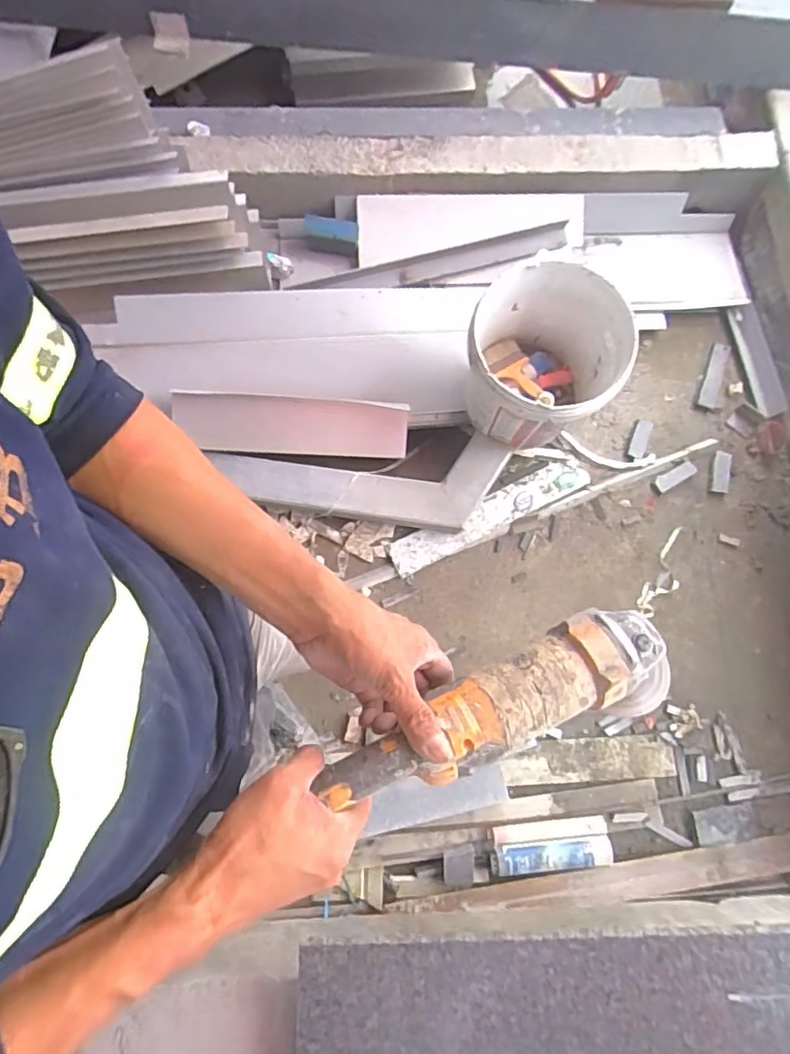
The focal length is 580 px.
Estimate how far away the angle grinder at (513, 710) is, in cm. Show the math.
Endpoints: (311, 787), (670, 666)
Actual size: about 29.8 cm
Size in pixels = sqrt((670 - 311)^2 + (787 - 666)^2) = 379 px
Depth = focal length * actual size / size in pixels = 580 * 29.8 / 379 = 45.6 cm
